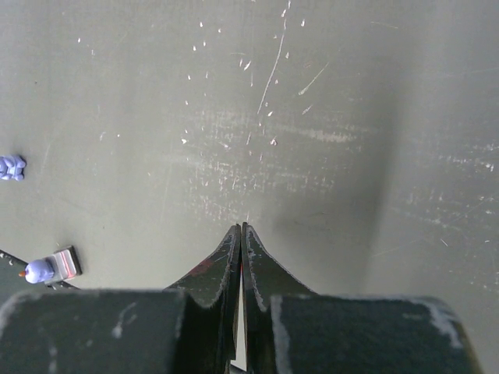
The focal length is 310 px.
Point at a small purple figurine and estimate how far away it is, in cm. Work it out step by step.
Pixel: (12, 165)
Edges: (13, 155), (13, 178)
Apparent span = 178 - 155 = 23 px
Real span ≈ 2.0 cm
Distance from the camera = focal length · real span / apparent span = 310 · 2.0 / 23 = 27.0 cm
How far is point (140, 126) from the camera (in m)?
0.195
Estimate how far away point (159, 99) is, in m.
0.185
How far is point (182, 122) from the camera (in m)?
0.180
